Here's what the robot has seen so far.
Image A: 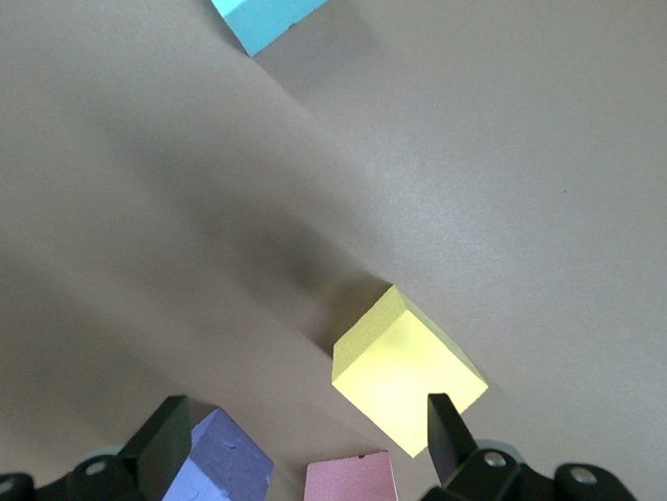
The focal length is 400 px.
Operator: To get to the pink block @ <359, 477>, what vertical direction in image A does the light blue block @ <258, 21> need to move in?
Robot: down
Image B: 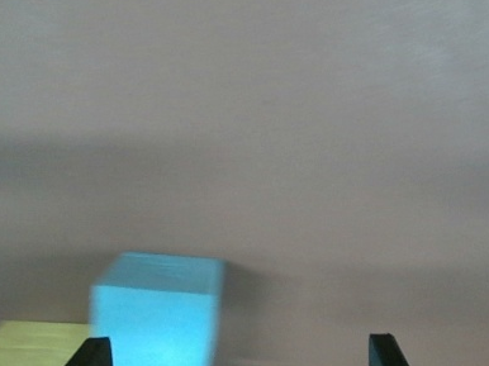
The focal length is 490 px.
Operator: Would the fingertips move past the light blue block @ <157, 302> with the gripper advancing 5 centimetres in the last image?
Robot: No.
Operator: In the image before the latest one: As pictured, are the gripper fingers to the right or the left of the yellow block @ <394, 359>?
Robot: left
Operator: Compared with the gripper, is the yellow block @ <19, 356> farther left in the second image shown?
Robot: Yes.
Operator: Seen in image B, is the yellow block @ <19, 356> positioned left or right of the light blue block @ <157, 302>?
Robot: left
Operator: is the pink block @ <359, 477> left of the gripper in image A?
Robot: No.
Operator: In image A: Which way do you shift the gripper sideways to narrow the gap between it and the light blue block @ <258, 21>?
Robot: left
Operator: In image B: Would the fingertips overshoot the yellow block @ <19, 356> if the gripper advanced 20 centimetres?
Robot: Yes.
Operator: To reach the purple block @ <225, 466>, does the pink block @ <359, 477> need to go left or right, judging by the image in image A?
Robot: left
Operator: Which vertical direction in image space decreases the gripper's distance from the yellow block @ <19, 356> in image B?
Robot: down
